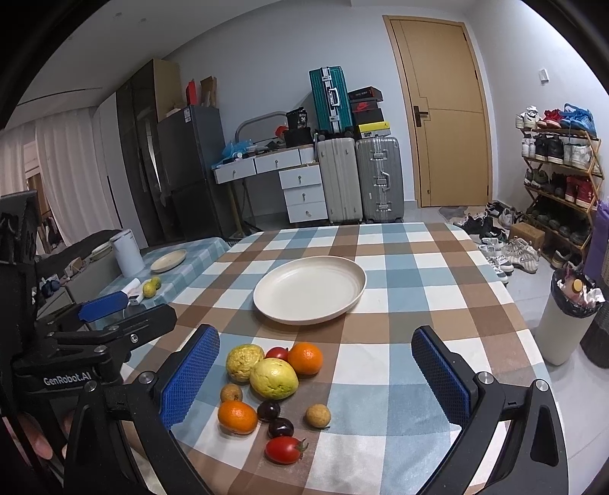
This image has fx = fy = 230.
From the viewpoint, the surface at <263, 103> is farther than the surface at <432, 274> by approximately 1.57 m.
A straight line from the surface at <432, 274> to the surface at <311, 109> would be 2.22 m long.
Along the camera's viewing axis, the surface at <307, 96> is 1.90 m out.
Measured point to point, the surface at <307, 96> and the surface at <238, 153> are 0.90 m apart.
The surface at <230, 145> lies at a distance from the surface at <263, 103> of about 0.59 m.
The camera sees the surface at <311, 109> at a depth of 1.97 m.
